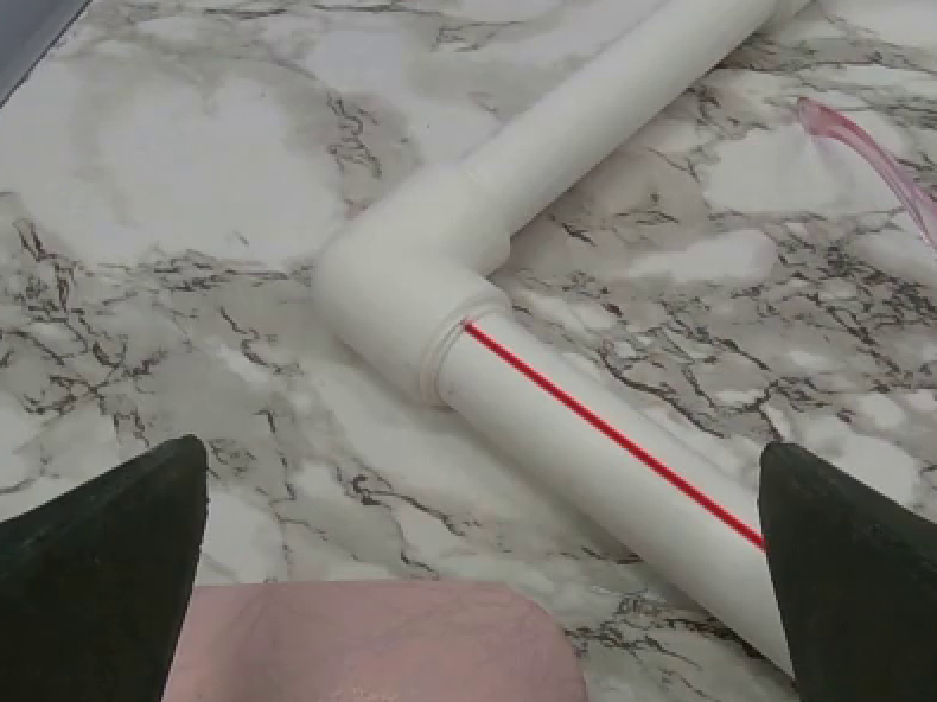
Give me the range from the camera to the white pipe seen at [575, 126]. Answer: 25.3 cm.
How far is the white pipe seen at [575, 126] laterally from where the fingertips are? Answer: 2.1 cm to the right.
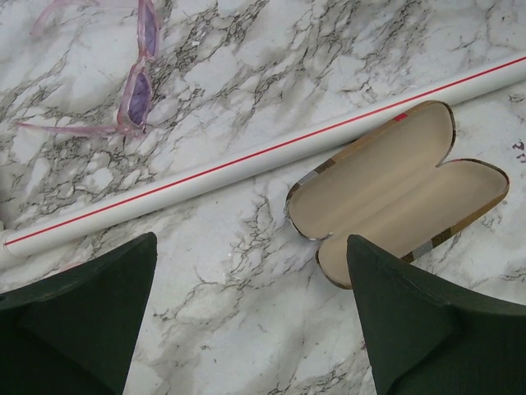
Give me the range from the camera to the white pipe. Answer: 27.4 cm.
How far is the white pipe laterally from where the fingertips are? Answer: 20.4 cm to the right.
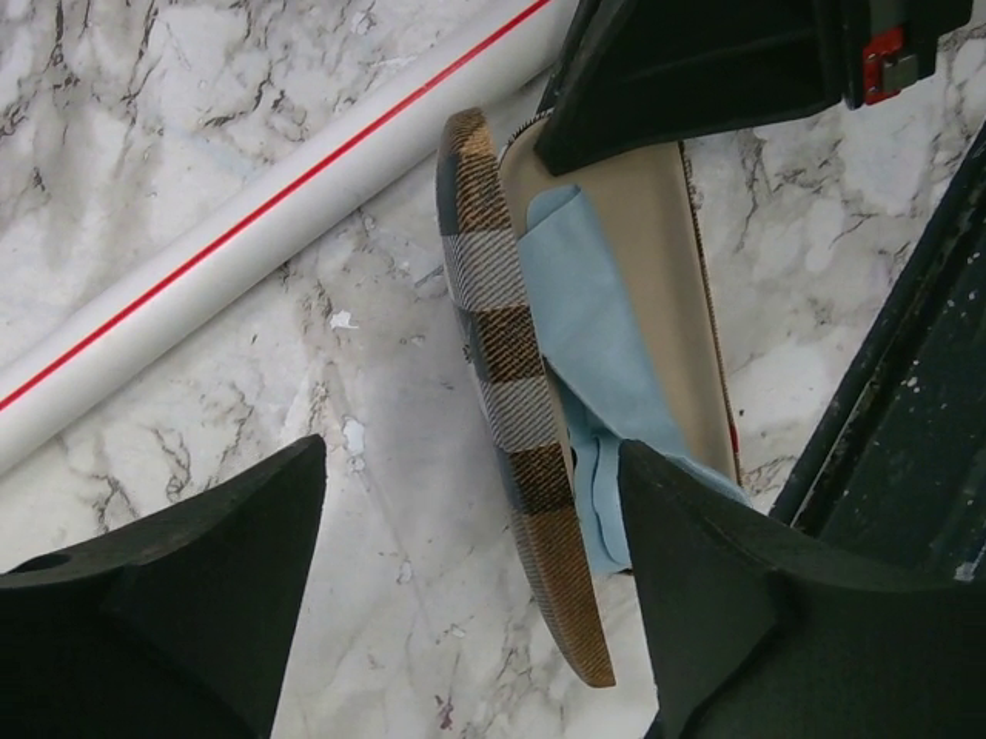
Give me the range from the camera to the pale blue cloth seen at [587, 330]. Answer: 19.2 cm.
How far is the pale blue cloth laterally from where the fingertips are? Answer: 3.5 cm to the right.
